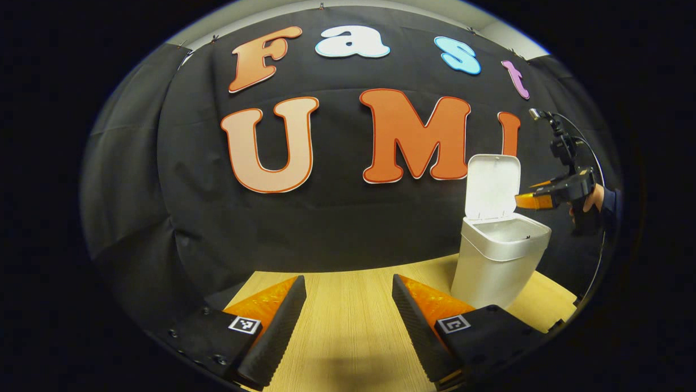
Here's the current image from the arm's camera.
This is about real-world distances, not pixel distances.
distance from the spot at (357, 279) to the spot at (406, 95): 0.722 m.
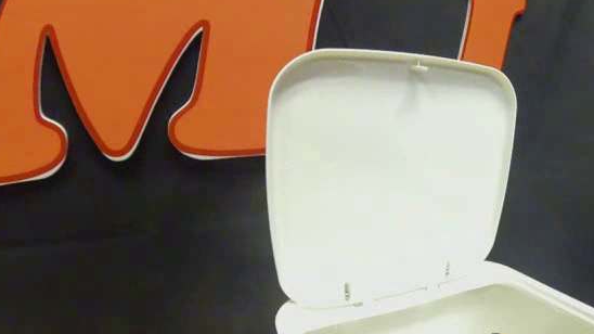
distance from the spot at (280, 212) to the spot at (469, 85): 0.181 m.
